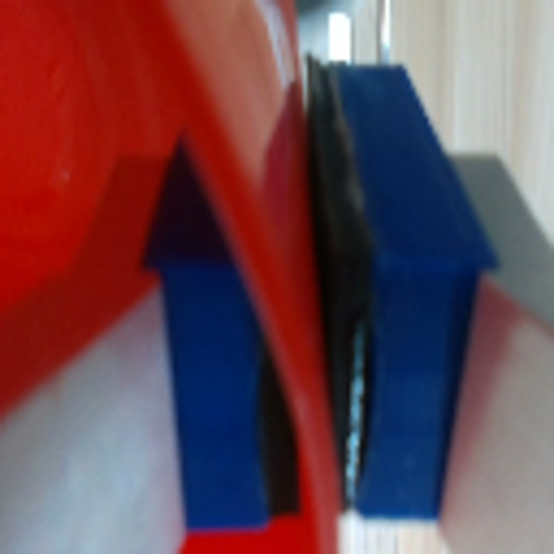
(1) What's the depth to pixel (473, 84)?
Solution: Approx. 290 mm.
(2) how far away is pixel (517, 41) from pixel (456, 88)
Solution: Approx. 36 mm.
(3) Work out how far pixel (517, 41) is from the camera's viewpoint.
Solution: Approx. 287 mm.
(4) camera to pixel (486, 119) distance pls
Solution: Approx. 298 mm.
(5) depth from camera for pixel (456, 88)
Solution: Approx. 290 mm.
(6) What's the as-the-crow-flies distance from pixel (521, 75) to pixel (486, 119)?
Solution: Approx. 24 mm.
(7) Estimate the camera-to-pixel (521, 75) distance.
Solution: Approx. 293 mm.
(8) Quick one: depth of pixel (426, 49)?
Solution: Approx. 290 mm.
